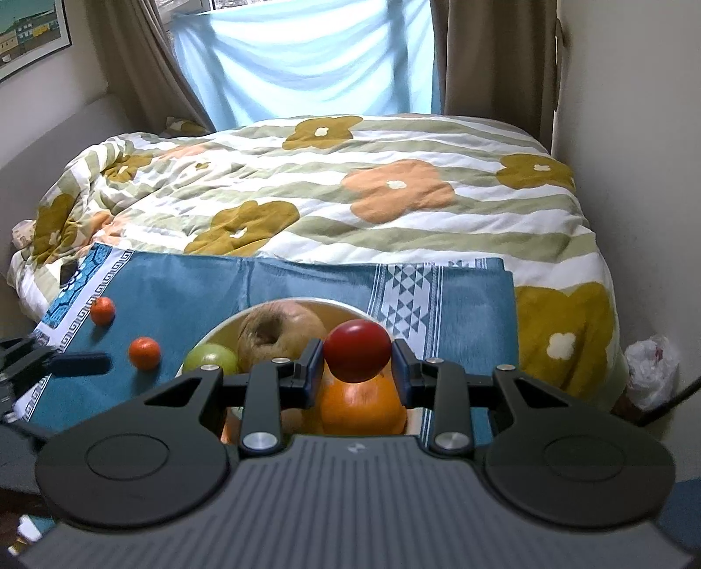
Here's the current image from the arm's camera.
I'd like the distance from the camera to the light blue sheet @ (x=306, y=56). Roughly is fine.
Answer: 129 cm
Say whether pixel (x=115, y=224) is located less than 200 cm from the camera that shot this.
Answer: Yes
How far is the flowery striped duvet @ (x=350, y=196) from where the picture was taken? Roughly is fine.
Answer: 80 cm
Ranking pixel (x=562, y=160) and pixel (x=196, y=40) by distance from the camera, which comes out farther?
Answer: Pixel (x=196, y=40)
How far away from the viewer does pixel (x=163, y=209) sit? Roughly is fine.
Answer: 94 cm
How far does the camera sit from pixel (x=115, y=479)? Roughly is fine.
Answer: 4 cm
More than 79 cm between the camera and pixel (x=219, y=26)?
Answer: Yes
Pixel (x=436, y=180) — depth? Roughly is fine.
Answer: 82 cm
